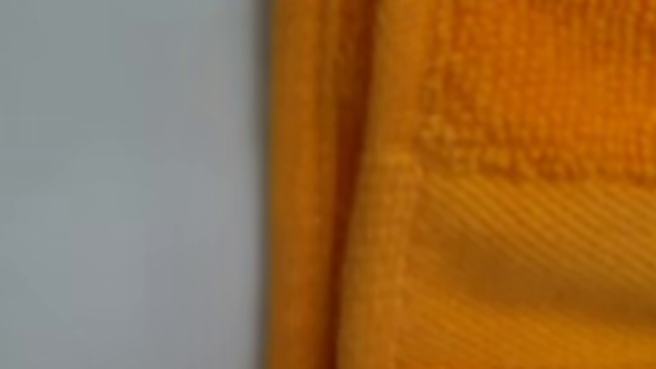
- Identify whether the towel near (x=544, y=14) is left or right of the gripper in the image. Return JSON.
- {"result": "right"}
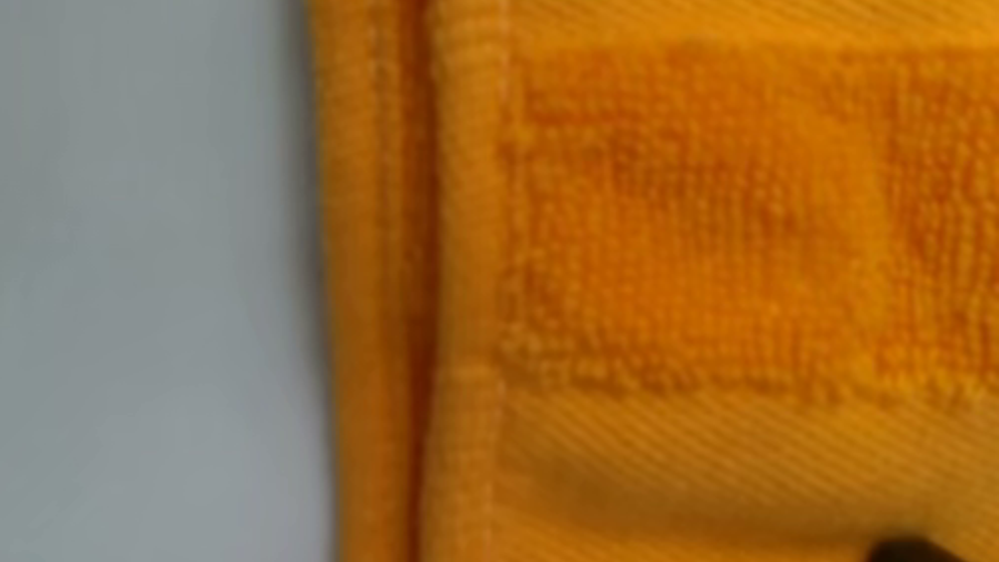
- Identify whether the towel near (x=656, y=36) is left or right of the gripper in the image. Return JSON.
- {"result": "right"}
